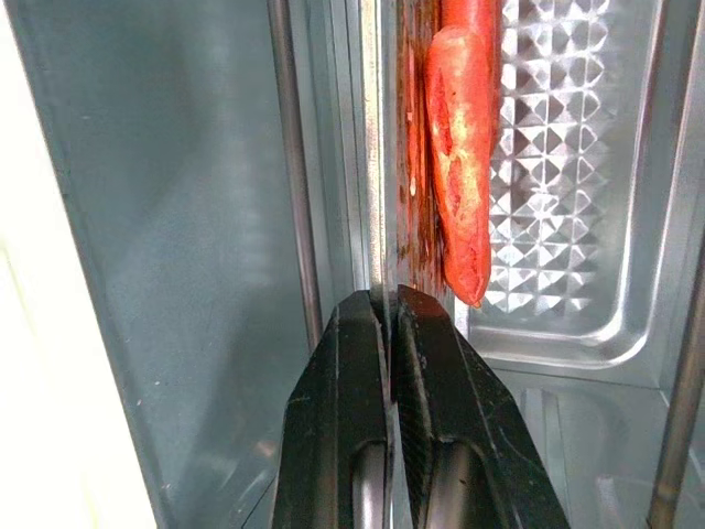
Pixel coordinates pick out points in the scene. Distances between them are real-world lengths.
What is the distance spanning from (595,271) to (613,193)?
0.047 meters

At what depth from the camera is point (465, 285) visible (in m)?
0.144

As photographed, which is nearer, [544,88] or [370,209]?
[370,209]

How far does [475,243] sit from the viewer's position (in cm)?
14.1

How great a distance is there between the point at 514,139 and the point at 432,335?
0.201 m

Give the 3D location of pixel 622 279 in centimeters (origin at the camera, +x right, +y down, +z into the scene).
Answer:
(15.9, 0.8, 24.7)

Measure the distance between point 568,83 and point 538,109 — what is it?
0.019 metres

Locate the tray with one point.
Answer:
(551, 165)

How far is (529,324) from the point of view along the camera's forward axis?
28.0 cm

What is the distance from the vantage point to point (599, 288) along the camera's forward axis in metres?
0.254

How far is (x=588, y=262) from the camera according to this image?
25.3cm

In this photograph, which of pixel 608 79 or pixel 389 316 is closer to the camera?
pixel 389 316

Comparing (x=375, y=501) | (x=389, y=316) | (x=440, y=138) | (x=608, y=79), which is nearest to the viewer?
(x=375, y=501)

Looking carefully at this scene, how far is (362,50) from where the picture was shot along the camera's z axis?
78 millimetres

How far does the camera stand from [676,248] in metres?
0.220

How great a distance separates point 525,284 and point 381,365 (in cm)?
22.8

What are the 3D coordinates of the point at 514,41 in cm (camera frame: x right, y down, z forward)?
(8.8, -11.7, 22.5)

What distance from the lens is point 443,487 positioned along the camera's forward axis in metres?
0.061
